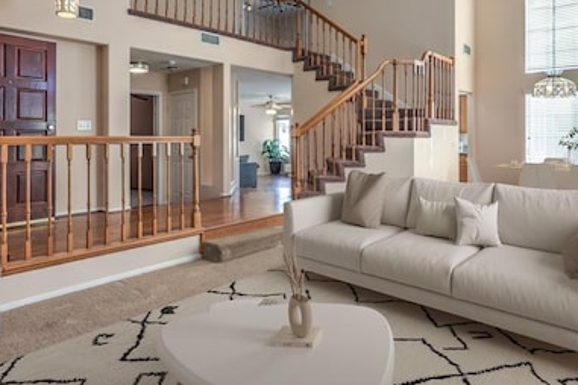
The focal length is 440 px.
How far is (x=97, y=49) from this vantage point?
18.2 ft

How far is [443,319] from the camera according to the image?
3020 mm

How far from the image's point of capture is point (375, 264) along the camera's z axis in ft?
10.3

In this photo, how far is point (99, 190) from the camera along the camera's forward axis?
5.73m

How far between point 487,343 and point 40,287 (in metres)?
3.16

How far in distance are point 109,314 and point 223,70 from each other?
188 inches

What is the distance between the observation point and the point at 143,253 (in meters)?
4.01

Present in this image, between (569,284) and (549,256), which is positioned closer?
(569,284)

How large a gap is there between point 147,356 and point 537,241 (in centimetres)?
260

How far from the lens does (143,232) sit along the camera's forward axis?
425cm

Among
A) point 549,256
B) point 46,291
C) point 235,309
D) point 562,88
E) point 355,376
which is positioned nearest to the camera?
point 355,376

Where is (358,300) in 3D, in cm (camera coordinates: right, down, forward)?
(52, 81, 335)

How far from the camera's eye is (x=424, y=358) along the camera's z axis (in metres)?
2.50

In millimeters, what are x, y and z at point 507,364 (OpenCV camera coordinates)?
(1172, 921, 2438)

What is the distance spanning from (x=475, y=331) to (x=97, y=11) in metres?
5.32

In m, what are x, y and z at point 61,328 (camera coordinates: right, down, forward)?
(-1.48, 0.88, 2.86)

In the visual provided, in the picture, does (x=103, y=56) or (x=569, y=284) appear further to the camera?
(x=103, y=56)

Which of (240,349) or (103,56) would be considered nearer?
(240,349)

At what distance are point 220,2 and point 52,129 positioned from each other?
3640mm

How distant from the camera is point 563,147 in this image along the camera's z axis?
679 cm

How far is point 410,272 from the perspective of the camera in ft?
9.63

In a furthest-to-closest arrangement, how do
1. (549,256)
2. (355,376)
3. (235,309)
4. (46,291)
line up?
1. (46,291)
2. (549,256)
3. (235,309)
4. (355,376)

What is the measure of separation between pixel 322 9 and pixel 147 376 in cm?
766
